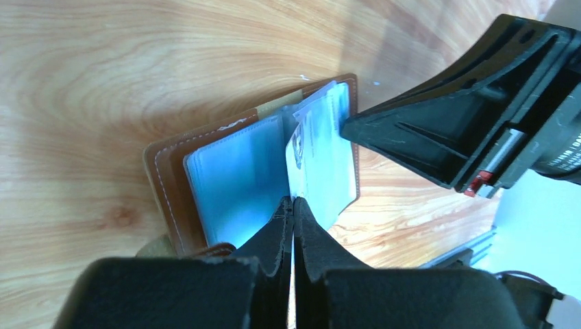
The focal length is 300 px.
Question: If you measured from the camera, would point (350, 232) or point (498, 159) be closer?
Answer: Point (498, 159).

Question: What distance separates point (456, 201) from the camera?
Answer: About 45.2cm.

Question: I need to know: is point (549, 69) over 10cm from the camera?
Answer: Yes.

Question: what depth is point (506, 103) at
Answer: About 15.6cm.

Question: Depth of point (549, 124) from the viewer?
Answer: About 15.1cm.

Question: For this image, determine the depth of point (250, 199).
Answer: About 17.2cm.

